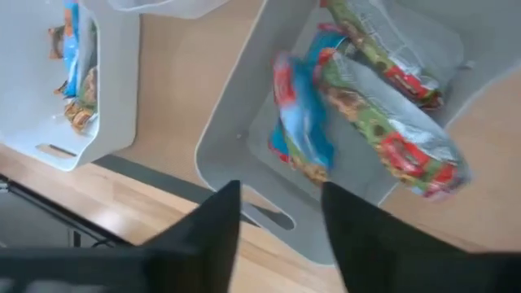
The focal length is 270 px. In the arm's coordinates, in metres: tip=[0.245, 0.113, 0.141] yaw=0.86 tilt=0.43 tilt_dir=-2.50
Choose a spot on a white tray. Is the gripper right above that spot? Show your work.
White tray: pixel (35, 126)
Where the gripper would land: (340, 126)
Offset right in the image ~ -0.376 m
Offset up in the image ~ -0.019 m
Image right, in the arm's axes = (cos(yaw), sin(yaw)) = (cos(0.86), sin(0.86)) = (0.652, 0.758)
Image up, in the arm's axes = (-sin(yaw), cos(yaw)) = (-0.758, 0.652)
Move = offset right * image right + offset up * image up = -0.376 * (0.652, 0.758) + (-0.019) * (-0.758, 0.652) = (-0.231, -0.297) m
New position = tip + move = (0.245, 0.113) + (-0.231, -0.297) = (0.014, -0.184) m
Distance to move = sqrt((-0.231)**2 + (-0.297)**2) = 0.376 m
Lined up (within 0.02 m)? 0.376 >= 0.02, so no
